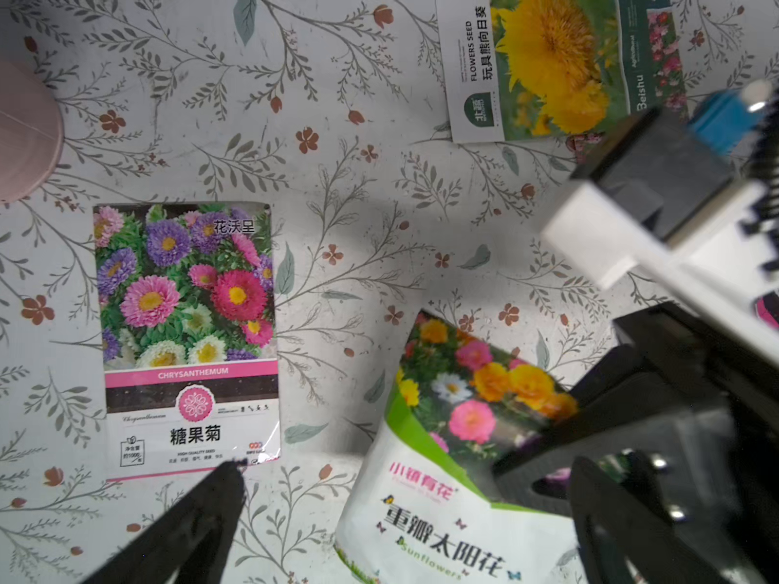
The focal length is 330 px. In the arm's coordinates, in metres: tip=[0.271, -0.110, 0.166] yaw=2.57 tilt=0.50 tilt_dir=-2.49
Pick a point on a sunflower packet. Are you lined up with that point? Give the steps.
Sunflower packet: at (552, 67)
Going straight down, the gripper lands at: (360, 363)
Offset right in the picture ≈ 0.154 m
Offset up in the picture ≈ 0.219 m
Picture right, in the arm's axes = (cos(yaw), sin(yaw)) = (cos(2.57), sin(2.57)) = (-0.841, 0.541)
Picture up, in the arm's axes = (-sin(yaw), cos(yaw)) = (-0.541, -0.841)
Move = offset right * picture right + offset up * picture up = 0.154 * (-0.841, 0.541) + 0.219 * (-0.541, -0.841) = (-0.248, -0.101) m
Goal = tip + move = (0.271, -0.110) + (-0.248, -0.101) = (0.023, -0.211) m
Distance to move = sqrt((-0.248)^2 + (-0.101)^2) = 0.268 m
Lined up (within 0.02 m)? 0.268 >= 0.02, so no
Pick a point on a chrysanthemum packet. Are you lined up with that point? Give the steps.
Chrysanthemum packet: at (182, 258)
Going straight down, the gripper lands at: (360, 363)
Offset right in the picture ≈ -0.123 m
Offset up in the picture ≈ 0.072 m
Picture right, in the arm's axes = (cos(yaw), sin(yaw)) = (cos(2.57), sin(2.57)) = (-0.841, 0.541)
Picture up, in the arm's axes = (-sin(yaw), cos(yaw)) = (-0.541, -0.841)
Move = offset right * picture right + offset up * picture up = -0.123 * (-0.841, 0.541) + 0.072 * (-0.541, -0.841) = (0.064, -0.127) m
Goal = tip + move = (0.271, -0.110) + (0.064, -0.127) = (0.335, -0.237) m
Distance to move = sqrt(0.064^2 + (-0.127)^2) = 0.142 m
Lined up (within 0.02 m)? 0.142 >= 0.02, so no
